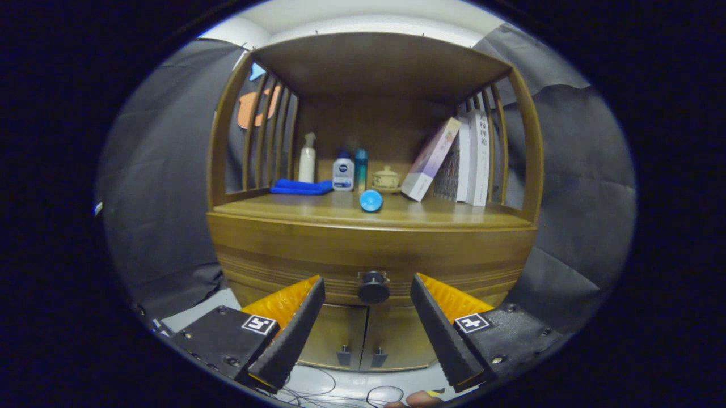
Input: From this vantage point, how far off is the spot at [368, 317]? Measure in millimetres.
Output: 239mm
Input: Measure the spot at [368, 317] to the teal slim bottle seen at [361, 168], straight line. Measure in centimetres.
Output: 44.2cm
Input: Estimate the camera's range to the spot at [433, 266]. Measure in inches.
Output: 8.7in
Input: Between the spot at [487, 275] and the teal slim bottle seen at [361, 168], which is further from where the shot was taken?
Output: the teal slim bottle seen at [361, 168]
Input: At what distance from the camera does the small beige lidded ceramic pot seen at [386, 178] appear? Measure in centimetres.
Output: 47.3cm
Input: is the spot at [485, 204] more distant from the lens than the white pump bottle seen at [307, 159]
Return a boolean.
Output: false
